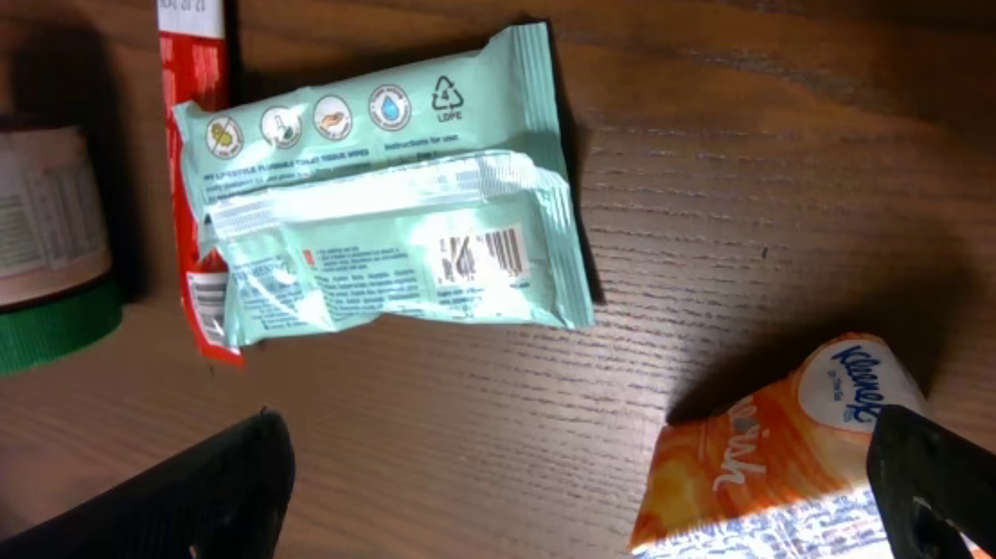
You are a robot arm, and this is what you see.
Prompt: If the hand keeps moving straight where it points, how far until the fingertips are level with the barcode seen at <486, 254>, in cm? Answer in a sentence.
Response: For the fingertips to be even with the barcode seen at <486, 254>, the arm must advance 8.0 centimeters.

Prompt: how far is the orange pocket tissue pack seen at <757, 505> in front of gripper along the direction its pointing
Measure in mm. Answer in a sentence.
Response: Only counting the approach direction, the orange pocket tissue pack seen at <757, 505> is forward of the fingertip plane by 18 millimeters.

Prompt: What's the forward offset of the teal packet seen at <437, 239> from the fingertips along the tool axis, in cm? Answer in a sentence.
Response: The forward distance from the fingertips along the gripper's axis to the teal packet seen at <437, 239> is 8.2 centimeters.

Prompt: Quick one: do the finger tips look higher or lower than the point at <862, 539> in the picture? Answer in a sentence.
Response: The finger tips are higher in the picture.

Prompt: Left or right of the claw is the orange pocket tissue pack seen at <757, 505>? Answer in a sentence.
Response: The side of the gripper that the orange pocket tissue pack seen at <757, 505> is on is the right.

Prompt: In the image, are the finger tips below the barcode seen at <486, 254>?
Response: Yes.

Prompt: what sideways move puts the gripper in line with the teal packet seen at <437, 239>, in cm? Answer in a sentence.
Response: The lateral shift required before the jaws line up with the teal packet seen at <437, 239> is 3.9 centimeters to the left.

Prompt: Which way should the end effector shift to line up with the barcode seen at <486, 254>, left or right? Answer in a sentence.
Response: To grasp the barcode seen at <486, 254>, the jaws have to slide left.

